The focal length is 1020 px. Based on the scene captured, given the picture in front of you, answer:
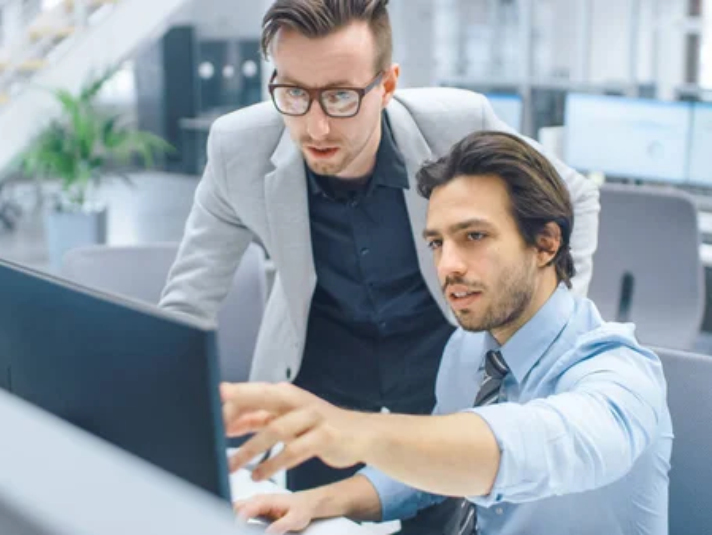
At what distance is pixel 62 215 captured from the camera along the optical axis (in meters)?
5.71

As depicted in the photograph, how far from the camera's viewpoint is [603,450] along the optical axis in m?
1.00

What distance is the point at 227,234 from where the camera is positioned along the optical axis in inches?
69.2

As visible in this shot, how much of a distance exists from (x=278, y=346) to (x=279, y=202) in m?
0.28

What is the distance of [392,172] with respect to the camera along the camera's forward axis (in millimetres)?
1702

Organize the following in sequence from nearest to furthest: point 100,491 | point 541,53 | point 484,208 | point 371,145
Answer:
point 100,491 → point 484,208 → point 371,145 → point 541,53

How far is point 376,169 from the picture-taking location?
1.70 meters

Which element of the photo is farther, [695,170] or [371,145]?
[695,170]

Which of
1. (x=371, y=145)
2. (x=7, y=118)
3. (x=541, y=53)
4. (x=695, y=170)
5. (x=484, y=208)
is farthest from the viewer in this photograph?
(x=541, y=53)

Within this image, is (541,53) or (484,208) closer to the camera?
(484,208)

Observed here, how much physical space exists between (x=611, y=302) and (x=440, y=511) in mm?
1653

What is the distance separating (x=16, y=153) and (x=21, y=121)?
0.61ft

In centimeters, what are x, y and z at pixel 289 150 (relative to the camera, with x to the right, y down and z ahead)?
(-11, -20, 171)

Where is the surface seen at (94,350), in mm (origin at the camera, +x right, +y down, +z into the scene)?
(-210, 66, 823)

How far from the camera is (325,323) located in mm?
1819

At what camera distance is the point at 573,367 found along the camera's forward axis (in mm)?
1166

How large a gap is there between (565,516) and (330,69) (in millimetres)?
652

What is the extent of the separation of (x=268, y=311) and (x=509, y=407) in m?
0.96

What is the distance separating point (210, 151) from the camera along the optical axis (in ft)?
5.76

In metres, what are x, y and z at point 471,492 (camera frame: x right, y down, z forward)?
(0.10, 0.20, 0.91)

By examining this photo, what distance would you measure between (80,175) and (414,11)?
307cm

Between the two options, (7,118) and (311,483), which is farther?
(7,118)

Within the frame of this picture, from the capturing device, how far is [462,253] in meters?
1.28
